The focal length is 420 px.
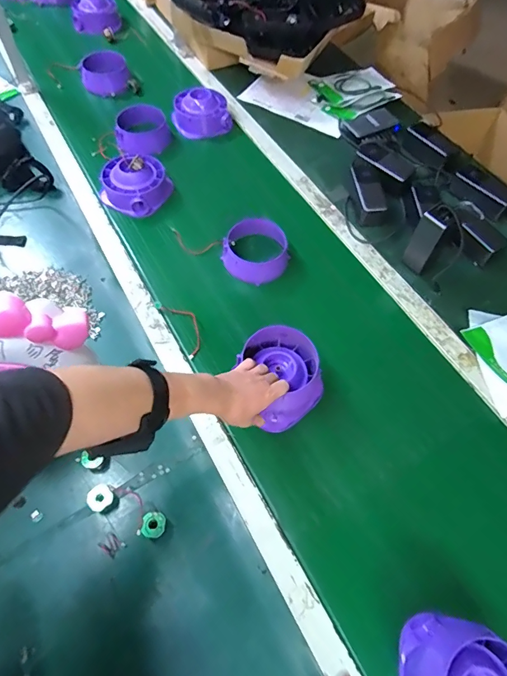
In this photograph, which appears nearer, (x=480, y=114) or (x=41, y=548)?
(x=41, y=548)

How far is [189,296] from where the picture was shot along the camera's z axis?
2.662ft

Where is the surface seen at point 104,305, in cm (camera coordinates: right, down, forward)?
(-26.6, -5.8, 74.8)

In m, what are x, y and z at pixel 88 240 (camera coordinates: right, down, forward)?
(-0.330, -0.195, 0.838)

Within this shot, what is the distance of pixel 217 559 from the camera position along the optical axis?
55.4 centimetres

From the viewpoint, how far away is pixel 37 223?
2.796 feet

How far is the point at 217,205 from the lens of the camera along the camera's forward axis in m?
0.948

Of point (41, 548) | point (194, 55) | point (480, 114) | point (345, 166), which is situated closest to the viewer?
point (41, 548)

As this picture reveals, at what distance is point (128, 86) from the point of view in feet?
3.456

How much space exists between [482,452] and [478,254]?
1.234ft

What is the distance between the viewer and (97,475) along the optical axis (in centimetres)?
59.6

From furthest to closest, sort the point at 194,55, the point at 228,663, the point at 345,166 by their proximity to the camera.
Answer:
1. the point at 194,55
2. the point at 345,166
3. the point at 228,663

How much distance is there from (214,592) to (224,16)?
1.200 m

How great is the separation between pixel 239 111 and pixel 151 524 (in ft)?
3.145

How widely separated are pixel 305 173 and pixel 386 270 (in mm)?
312

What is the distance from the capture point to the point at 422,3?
2.070m

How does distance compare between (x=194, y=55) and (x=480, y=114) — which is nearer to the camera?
(x=194, y=55)

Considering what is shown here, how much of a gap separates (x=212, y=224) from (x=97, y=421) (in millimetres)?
656

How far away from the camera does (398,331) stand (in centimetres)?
80.8

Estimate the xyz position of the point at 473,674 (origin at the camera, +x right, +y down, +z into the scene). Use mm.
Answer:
(241, 368, 455)

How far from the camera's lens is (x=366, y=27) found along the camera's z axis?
1703 millimetres

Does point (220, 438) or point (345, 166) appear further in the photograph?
point (345, 166)

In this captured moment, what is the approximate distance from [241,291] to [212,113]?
1.607 ft
